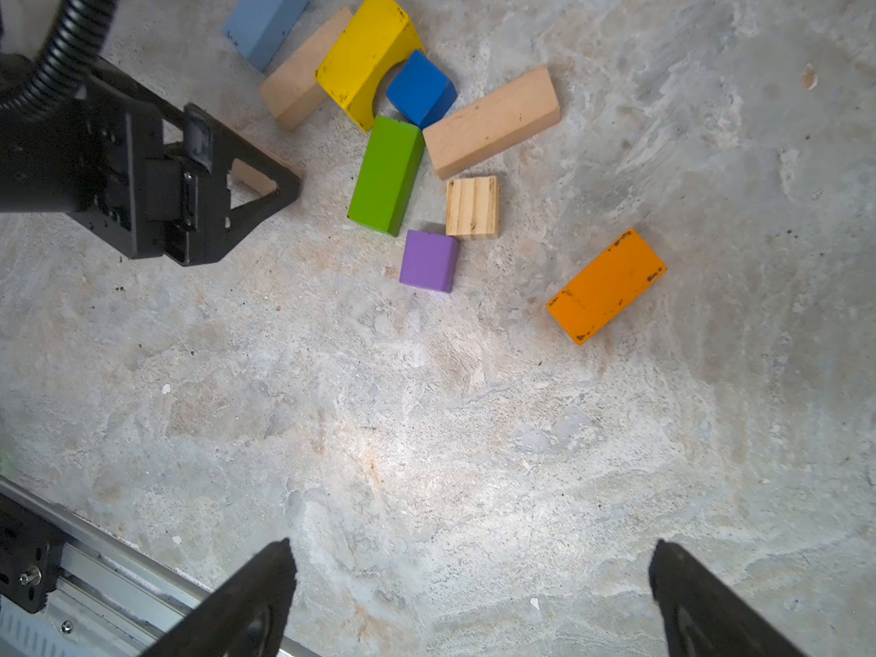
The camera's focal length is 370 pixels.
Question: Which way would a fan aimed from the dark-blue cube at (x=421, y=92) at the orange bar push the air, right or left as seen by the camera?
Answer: right

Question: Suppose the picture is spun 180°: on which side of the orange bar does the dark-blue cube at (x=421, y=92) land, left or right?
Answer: right

